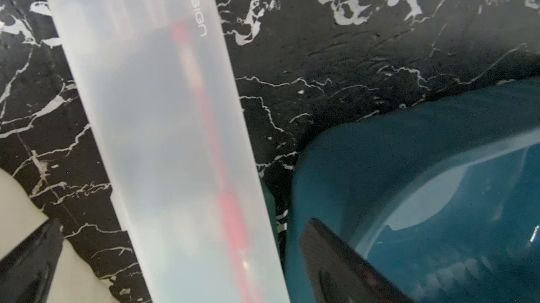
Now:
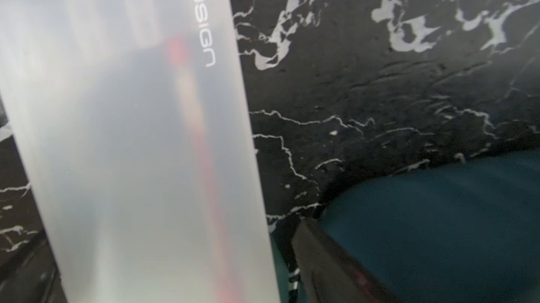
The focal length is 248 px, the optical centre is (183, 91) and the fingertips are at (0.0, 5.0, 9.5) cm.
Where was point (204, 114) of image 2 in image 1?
[201, 73]
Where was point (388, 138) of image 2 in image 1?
[344, 94]
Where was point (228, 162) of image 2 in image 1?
[221, 113]
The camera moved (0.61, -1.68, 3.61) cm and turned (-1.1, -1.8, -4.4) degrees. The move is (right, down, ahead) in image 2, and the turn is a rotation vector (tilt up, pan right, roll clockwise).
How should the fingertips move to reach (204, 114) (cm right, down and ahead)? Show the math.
Match in image 1: (201, 73)
Lens distortion: small
With the camera's turn undone = (201, 73) rotated by (1.1, 1.8, 4.4) degrees = (210, 70)
Disparity in y = 70 - 114 = -44 px
Pixels from centre = 70 - 91 = -21 px
Depth = (focal length * move down - pixels from centre * move ahead) / disparity = (248 * (-1.68) - (-21) * 3.61) / (-44) = (-416.64 - (-75.81)) / (-44) = -340.83 / (-44) = 7.7 cm
Right of the camera = (x - centre x) * depth / focal length = (204 - 183) * 7.7 / 248 = 0.7 cm
Down from the camera = (y - centre y) * depth / focal length = (114 - 91) * 7.7 / 248 = 0.7 cm
From the fingertips = (right, down, depth) - fingertips = (0.7, 0.7, 7.7) - (0.0, 5.0, 9.5) = (0.7, -4.3, -1.8) cm
Between the fingers? no
